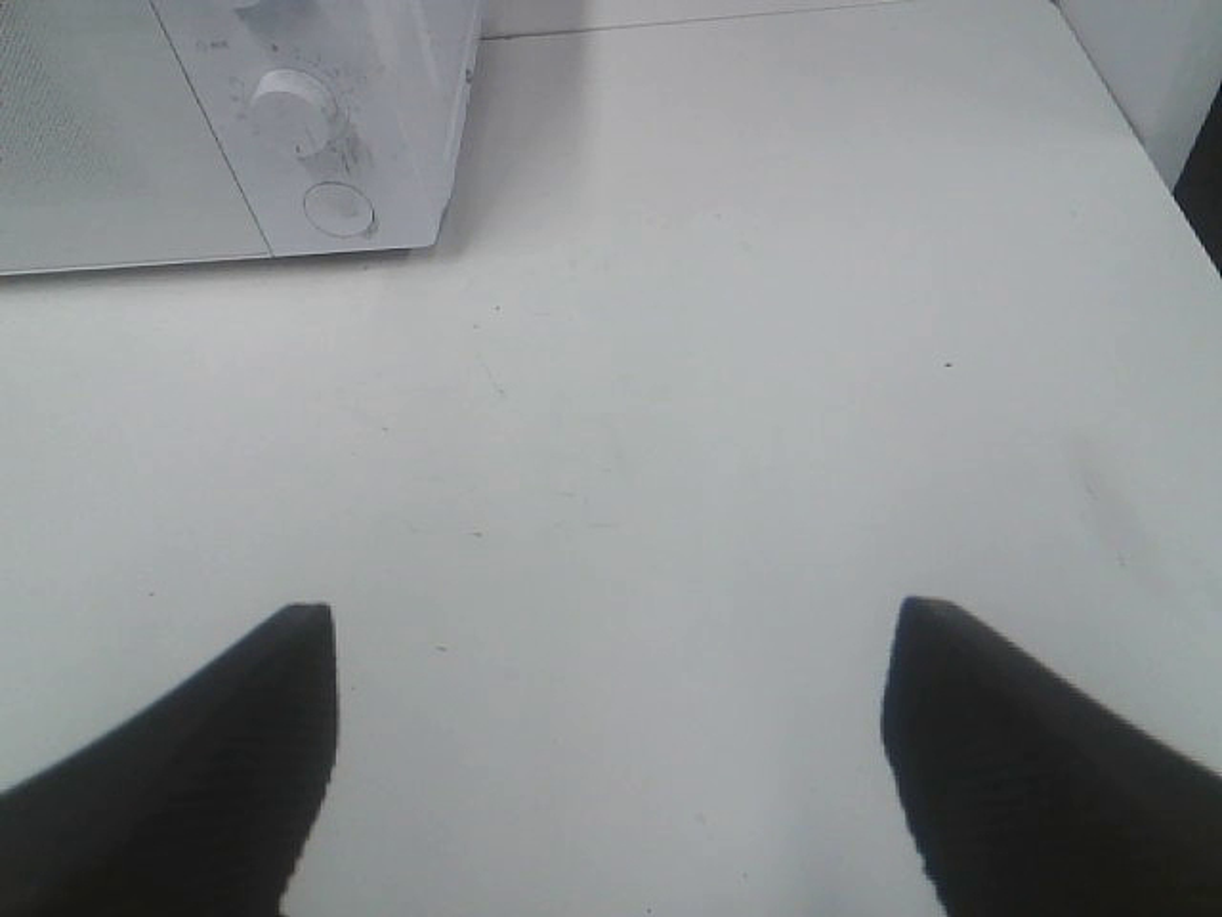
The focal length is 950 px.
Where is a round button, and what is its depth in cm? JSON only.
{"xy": [337, 209], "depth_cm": 50.3}
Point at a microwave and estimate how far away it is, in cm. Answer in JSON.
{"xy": [176, 128], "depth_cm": 46.7}
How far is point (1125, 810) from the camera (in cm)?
7.3
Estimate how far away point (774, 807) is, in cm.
34.2
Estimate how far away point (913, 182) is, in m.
0.549
